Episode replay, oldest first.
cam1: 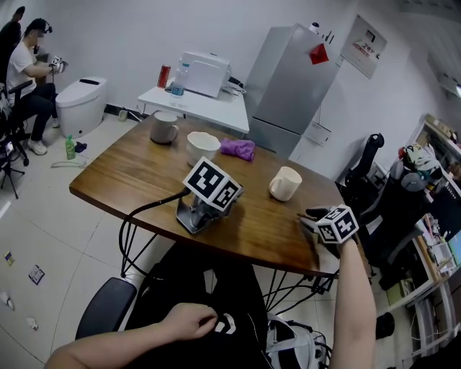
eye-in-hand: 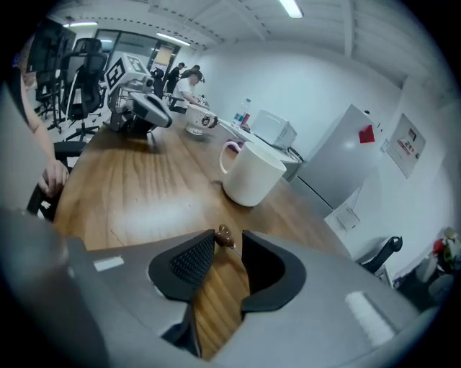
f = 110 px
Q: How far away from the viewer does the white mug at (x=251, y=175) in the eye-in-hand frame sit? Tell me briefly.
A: Maybe 15.4cm.
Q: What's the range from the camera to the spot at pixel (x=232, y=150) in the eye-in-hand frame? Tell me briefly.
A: Around 39.3cm.
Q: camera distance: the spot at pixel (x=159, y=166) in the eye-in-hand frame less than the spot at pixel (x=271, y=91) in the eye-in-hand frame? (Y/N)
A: Y
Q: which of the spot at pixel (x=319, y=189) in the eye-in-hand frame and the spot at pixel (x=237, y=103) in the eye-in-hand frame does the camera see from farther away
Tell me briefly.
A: The spot at pixel (x=237, y=103) in the eye-in-hand frame.
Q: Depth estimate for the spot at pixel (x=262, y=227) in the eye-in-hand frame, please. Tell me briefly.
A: About 17.4cm from the camera.
